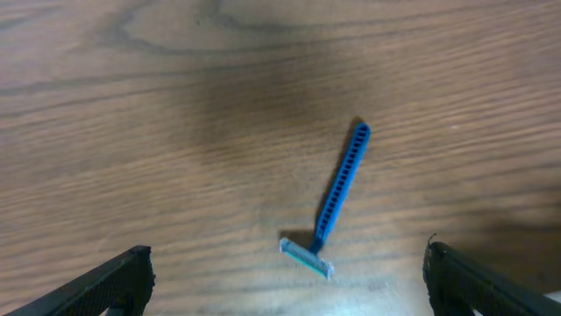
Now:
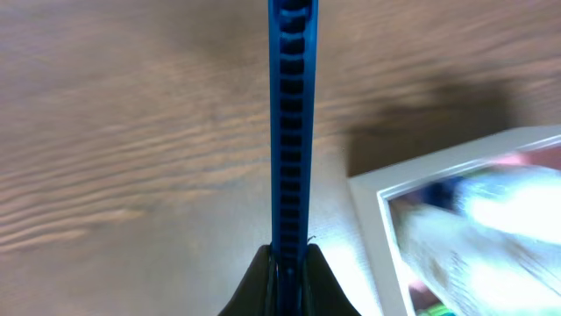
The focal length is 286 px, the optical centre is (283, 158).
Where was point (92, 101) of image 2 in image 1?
[115, 188]
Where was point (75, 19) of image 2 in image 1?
[111, 91]
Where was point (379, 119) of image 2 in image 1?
[484, 238]
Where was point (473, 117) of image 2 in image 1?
out of view
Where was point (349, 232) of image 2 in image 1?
out of view
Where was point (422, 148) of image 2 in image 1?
[549, 285]
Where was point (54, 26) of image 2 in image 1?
[87, 99]
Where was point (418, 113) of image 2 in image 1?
[541, 234]
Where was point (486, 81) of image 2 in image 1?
out of view
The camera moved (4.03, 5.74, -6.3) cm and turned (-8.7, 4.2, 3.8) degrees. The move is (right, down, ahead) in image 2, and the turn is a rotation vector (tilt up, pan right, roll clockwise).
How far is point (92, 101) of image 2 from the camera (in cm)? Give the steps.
Same point in image 1: (115, 188)
Lens distortion: small
With the camera's turn undone = (115, 188) rotated by (8.7, -4.2, -3.8) degrees = (88, 157)
Parallax in y = 157 - 101 = 56 px
Pixels from centre = 157 - 158 = -1 px
Depth = (focal length · move down - pixels from centre · move ahead) / parallax = (286 · 5.74 - (-1) · (-6.3)) / 56 = (1641.64 - 6.3) / 56 = 1635.34 / 56 = 29.2 cm
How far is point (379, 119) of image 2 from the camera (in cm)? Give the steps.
Same point in image 1: (484, 238)
Lens distortion: small
With the camera's turn undone = (484, 238) rotated by (8.7, -4.2, -3.8) degrees = (453, 178)
Parallax in x = 453 - 379 = 74 px
Pixels from centre = 453 - 283 = 170 px
Depth = (focal length · move right - pixels from centre · move ahead) / parallax = (286 · 4.03 - 170 · (-6.3)) / 74 = (1152.58 - (-1071)) / 74 = 2223.58 / 74 = 30.0 cm
